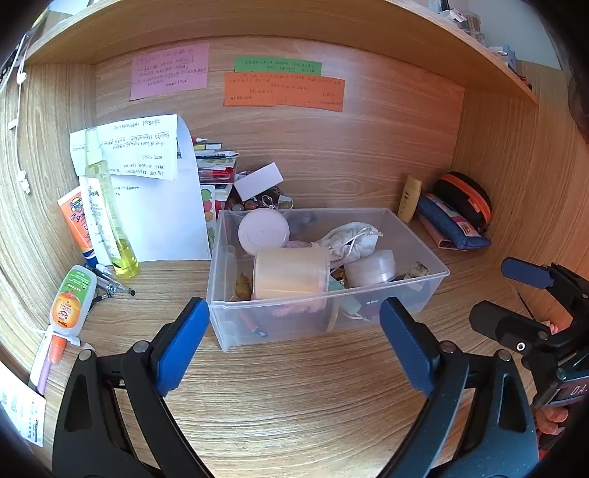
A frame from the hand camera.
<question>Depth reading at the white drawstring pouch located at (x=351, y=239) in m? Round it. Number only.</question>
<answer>0.27</answer>
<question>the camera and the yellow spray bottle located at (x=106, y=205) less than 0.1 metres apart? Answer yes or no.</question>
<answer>no</answer>
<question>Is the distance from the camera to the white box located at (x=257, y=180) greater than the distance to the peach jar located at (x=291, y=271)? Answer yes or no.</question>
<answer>yes</answer>
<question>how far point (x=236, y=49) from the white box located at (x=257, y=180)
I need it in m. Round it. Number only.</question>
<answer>0.23</answer>
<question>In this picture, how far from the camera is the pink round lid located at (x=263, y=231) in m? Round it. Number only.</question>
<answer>0.27</answer>
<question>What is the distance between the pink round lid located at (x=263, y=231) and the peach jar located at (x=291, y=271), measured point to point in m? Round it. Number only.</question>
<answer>0.08</answer>
